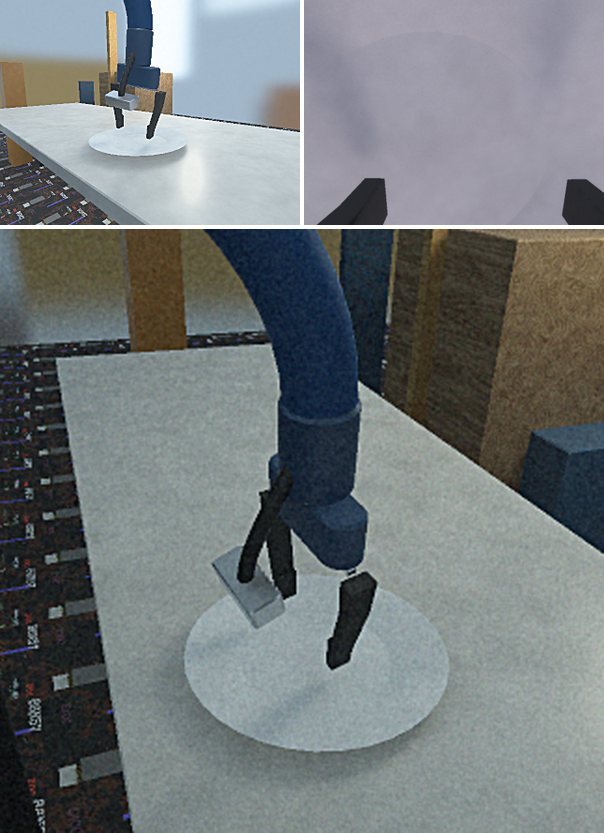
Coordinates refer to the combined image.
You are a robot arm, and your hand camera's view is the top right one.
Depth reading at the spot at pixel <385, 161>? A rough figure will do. about 11 cm
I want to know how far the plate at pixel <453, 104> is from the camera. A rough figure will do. about 11 cm
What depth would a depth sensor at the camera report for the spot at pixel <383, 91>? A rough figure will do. about 10 cm
